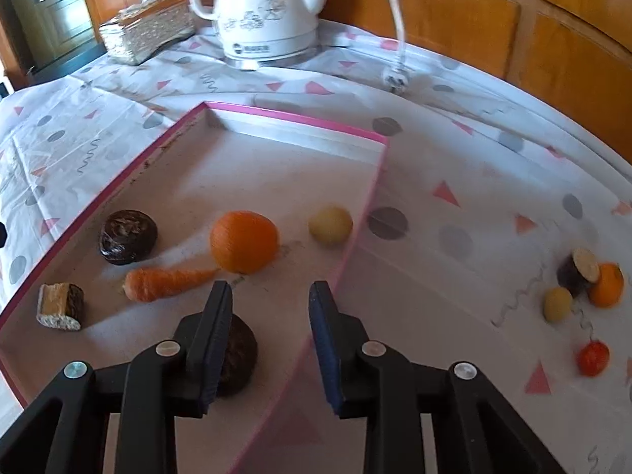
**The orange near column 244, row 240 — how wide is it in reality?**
around 4.0 cm

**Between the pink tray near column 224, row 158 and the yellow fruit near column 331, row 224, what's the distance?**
around 12.4 cm

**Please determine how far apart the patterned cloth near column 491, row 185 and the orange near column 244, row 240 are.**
around 22.6 cm

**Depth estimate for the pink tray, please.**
around 27.7 cm

